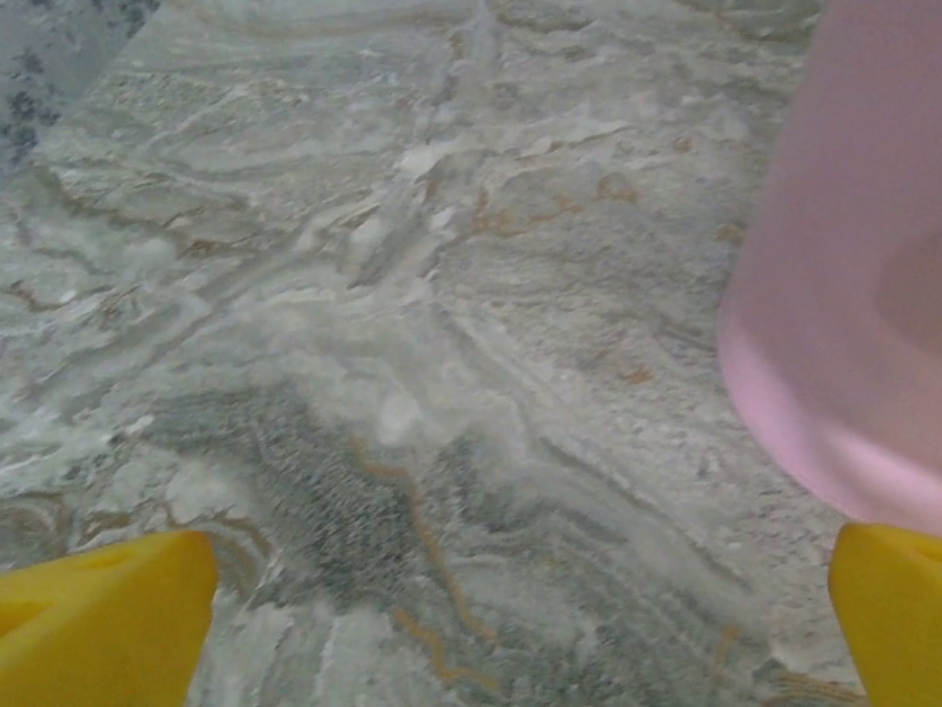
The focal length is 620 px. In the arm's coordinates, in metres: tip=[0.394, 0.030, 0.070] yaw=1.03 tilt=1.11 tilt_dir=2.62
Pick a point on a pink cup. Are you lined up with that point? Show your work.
Pink cup: pixel (878, 268)
Going straight down, the gripper lands at: (527, 637)
Offset right in the image ≈ 0.062 m
Offset up in the image ≈ 0.043 m
Image right, in the arm's axes = (cos(yaw), sin(yaw)) = (cos(1.03), sin(1.03)) = (0.515, 0.857)
Image up, in the arm's axes = (-sin(yaw), cos(yaw)) = (-0.857, 0.515)
Move = offset right · image right + offset up · image up = 0.062 · (0.515, 0.857) + 0.043 · (-0.857, 0.515) = (-0.005, 0.075) m
Goal = tip + move = (0.394, 0.030) + (-0.005, 0.075) = (0.389, 0.105) m
Distance to move = √((-0.005)² + 0.075²) = 0.075 m
Lined up (within 0.02 m)? 0.075 ≥ 0.02, so no
